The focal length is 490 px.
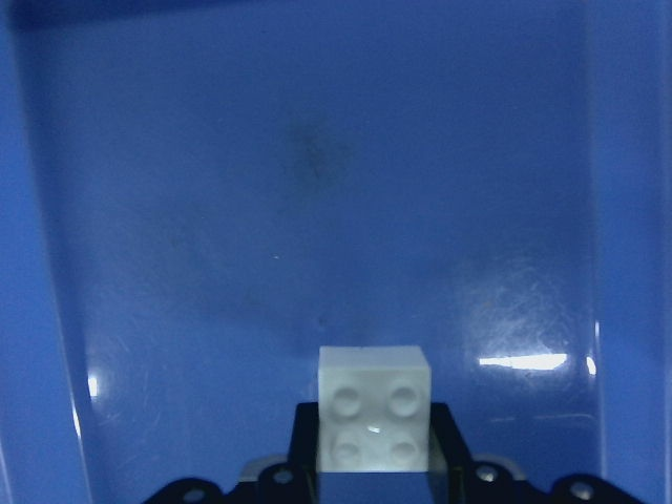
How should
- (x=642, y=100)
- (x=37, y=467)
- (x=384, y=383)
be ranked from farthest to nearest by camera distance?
(x=37, y=467) → (x=642, y=100) → (x=384, y=383)

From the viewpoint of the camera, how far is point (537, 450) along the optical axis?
200 millimetres

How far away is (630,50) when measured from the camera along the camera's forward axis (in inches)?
6.64

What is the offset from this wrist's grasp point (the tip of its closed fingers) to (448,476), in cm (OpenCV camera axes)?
(1.4, -0.5, -4.5)

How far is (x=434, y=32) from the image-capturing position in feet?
0.59

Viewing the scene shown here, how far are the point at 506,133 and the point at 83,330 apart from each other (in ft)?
0.61

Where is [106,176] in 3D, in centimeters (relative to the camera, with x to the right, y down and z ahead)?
(-9.2, -3.1, 19.3)

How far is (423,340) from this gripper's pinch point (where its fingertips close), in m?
0.05

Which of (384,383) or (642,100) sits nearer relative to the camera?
(384,383)

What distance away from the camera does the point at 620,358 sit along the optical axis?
0.19 meters

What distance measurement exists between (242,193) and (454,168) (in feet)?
0.27

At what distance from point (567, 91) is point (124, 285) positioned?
0.617 feet

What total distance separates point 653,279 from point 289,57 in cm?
15.4

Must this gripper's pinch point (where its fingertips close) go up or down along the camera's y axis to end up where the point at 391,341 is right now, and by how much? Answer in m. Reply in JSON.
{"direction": "up", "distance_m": 0.022}

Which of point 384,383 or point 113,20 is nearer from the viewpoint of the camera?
point 384,383

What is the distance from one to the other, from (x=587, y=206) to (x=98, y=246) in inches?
7.60

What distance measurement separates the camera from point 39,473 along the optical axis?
0.19 m

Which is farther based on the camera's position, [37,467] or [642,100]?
[37,467]

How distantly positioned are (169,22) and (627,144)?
174 mm

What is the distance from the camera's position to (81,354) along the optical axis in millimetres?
202

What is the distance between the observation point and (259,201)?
0.628 feet

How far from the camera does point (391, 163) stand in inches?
7.39

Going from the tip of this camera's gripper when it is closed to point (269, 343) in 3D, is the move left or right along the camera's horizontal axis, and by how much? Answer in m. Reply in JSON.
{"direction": "left", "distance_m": 0.041}

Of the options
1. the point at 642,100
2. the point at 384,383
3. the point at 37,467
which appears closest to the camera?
the point at 384,383

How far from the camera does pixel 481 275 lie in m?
0.19

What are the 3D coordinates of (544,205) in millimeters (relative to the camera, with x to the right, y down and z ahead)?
(79, -19, 187)

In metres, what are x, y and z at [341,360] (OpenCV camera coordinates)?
(0.001, 0.032, 0.146)
